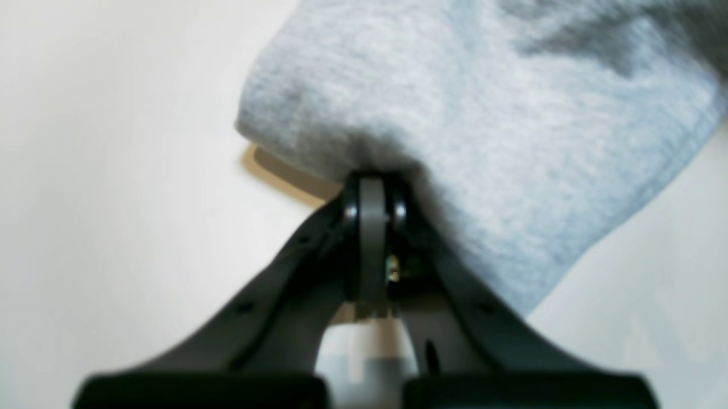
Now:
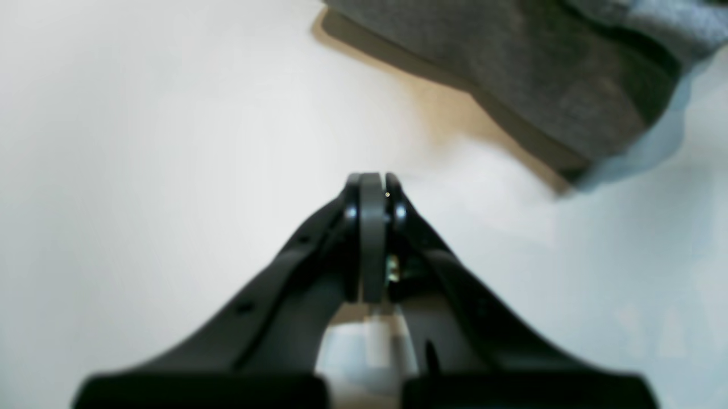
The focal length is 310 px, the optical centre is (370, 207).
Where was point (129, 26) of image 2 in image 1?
[69, 89]
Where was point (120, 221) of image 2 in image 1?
[42, 313]
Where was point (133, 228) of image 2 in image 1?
[57, 321]
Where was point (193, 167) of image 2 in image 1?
[134, 252]
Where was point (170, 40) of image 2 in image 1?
[115, 107]
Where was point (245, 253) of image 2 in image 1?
hidden
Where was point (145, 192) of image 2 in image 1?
[74, 280]
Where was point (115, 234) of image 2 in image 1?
[35, 327]
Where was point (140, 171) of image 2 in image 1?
[69, 255]
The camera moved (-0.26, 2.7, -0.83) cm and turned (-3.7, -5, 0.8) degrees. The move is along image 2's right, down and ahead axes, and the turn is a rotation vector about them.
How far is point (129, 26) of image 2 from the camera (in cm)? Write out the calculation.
In image 1: (69, 89)
Lens distortion: small
Without the rotation = (69, 89) rotated by (3.7, 5, -0.8) degrees = (109, 79)
Parallax in y = 79 - 26 = 53 px
Pixels from centre = 79 - 207 = -128 px
Depth = (focal length · move down - pixels from centre · move ahead) / parallax = (310 · 2.7 - (-128) · (-0.83)) / 53 = (837 - 106.24) / 53 = 730.76 / 53 = 13.8 cm
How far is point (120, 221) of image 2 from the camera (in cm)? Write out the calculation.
In image 1: (42, 313)
Lens distortion: too large to triangulate
Estimated depth ≈ 13.3 cm
